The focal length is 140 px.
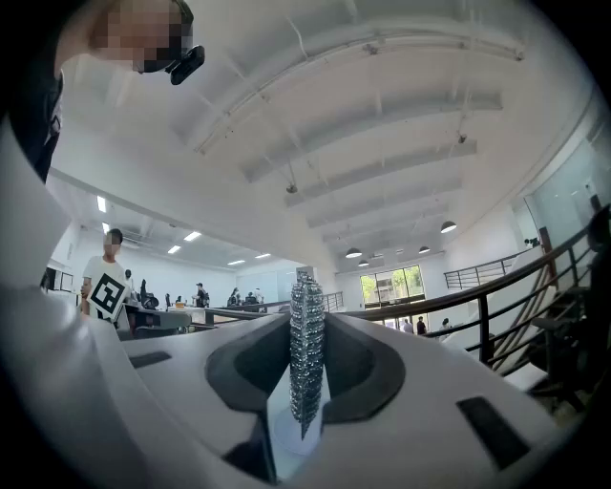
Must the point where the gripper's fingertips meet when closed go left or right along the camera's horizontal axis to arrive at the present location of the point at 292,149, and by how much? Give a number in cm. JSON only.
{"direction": "left", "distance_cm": 29.1}

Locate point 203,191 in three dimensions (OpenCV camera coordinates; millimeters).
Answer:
(-1751, -819, 2031)

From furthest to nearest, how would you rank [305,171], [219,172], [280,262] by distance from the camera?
1. [280,262]
2. [305,171]
3. [219,172]

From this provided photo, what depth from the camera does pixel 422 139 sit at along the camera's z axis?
2279mm

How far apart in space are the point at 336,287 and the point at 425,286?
4518 mm

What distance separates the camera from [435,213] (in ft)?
14.052

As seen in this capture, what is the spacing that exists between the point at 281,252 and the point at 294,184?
193.9 centimetres

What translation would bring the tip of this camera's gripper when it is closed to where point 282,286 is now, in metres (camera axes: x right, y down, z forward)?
(-1.099, 1.943, 5.859)

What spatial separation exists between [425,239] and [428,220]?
4.201 ft

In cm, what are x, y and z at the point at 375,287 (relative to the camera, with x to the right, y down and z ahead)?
(349.4, 246.6, 673.1)

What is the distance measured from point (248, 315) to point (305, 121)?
3.052 meters

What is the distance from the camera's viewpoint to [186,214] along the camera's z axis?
172.2 centimetres

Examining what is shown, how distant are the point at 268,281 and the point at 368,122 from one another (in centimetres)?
638.8

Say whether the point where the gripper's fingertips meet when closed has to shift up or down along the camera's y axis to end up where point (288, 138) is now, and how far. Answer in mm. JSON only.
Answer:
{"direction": "up", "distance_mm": 1944}

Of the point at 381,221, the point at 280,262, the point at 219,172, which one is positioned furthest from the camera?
the point at 280,262

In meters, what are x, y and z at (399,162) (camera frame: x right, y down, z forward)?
(2.309, -1.942, 2.972)

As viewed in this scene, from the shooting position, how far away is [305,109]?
186.5 cm

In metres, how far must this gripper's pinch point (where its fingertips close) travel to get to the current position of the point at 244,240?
2.938

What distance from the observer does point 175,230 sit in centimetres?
347.6

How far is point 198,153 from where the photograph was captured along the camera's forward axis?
76.01 inches

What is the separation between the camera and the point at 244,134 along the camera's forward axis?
2.067 meters

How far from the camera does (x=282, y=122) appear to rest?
200.9cm

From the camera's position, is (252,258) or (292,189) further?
(252,258)

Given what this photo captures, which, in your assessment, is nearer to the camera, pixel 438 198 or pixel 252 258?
pixel 438 198

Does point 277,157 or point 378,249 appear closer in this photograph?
point 277,157

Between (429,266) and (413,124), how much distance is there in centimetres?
630.3

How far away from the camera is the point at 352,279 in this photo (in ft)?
23.650
